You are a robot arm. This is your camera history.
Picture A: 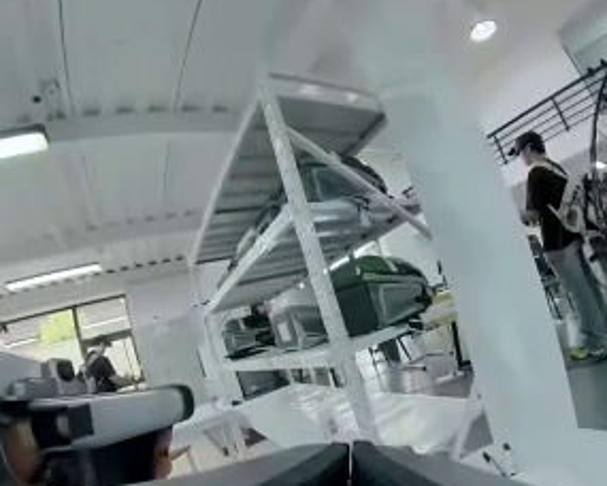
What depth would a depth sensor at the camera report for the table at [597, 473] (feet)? 1.2 ft
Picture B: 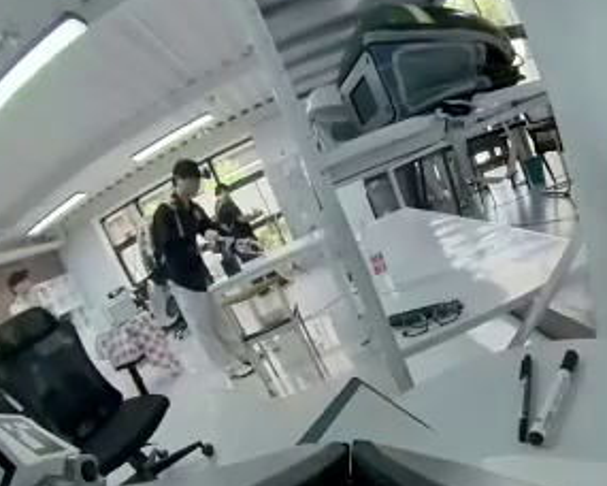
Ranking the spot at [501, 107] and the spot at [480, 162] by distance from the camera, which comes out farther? the spot at [480, 162]
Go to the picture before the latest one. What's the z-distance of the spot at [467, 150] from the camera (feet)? 3.1 ft
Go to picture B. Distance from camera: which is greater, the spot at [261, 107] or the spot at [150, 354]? the spot at [261, 107]
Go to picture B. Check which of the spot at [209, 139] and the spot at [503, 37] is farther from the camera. the spot at [209, 139]
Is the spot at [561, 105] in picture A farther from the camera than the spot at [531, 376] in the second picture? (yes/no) yes
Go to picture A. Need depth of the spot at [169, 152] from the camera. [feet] 9.5 ft
